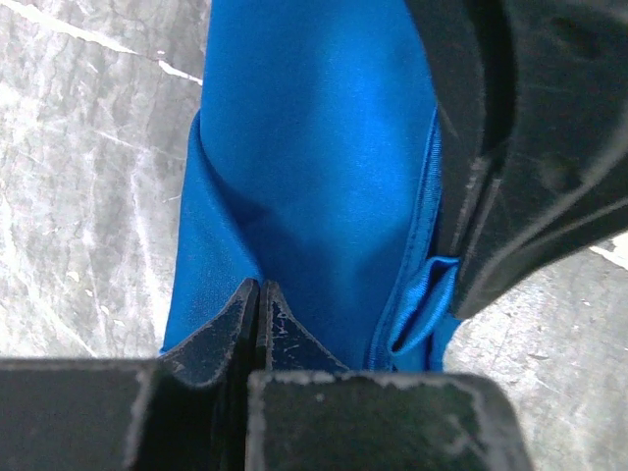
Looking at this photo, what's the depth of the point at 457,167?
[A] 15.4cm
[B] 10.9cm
B
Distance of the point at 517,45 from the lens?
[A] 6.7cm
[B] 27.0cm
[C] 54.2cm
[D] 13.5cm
A
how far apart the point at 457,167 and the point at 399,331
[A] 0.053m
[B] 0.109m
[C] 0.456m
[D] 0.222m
A
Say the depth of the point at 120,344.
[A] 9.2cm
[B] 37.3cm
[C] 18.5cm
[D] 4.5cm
C
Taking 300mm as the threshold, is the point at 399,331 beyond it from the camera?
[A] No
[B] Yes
A
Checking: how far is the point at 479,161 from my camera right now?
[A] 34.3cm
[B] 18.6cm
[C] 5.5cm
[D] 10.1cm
D
